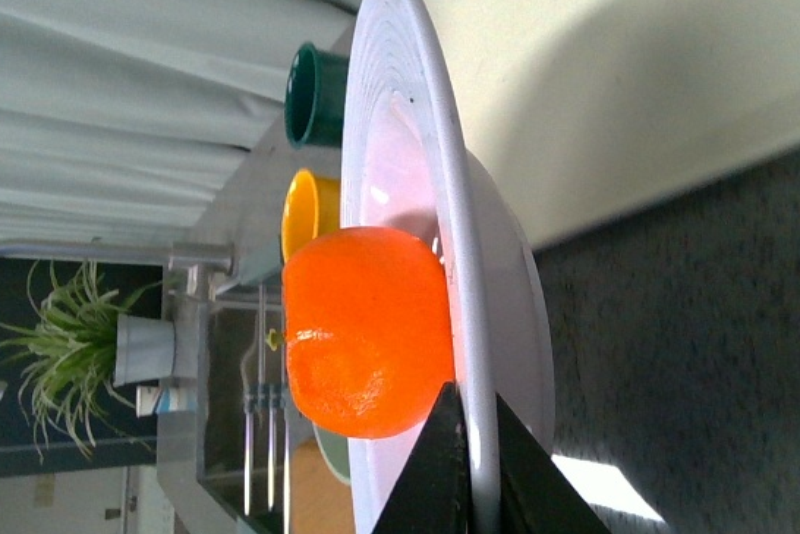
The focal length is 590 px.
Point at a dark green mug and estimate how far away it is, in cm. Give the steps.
Location: (317, 85)
Opposite edges: (311, 142), (319, 50)
Size in the image = √((319 - 311)² + (142 - 50)²) = 92 px
Real size ≈ 5.9 cm
Distance from the camera = focal length × real size / size in the image = 590 × 5.9 / 92 = 37.8 cm
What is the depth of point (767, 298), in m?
0.18
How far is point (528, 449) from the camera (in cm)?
8.1
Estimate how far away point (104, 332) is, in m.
1.24
